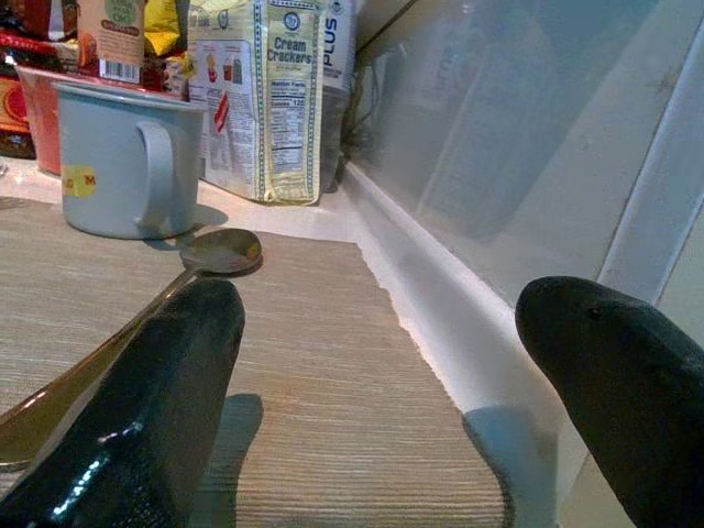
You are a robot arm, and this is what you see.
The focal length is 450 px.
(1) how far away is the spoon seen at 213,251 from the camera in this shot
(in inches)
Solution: 9.8 in.
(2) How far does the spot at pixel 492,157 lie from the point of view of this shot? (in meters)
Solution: Depth: 0.198 m.
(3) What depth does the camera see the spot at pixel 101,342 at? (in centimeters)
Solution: About 15.5 cm from the camera.
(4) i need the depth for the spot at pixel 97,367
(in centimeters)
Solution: About 14.0 cm.
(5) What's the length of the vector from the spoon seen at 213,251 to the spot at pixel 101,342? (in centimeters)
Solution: That's roughly 10.1 cm.
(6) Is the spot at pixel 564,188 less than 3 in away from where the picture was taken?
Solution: no
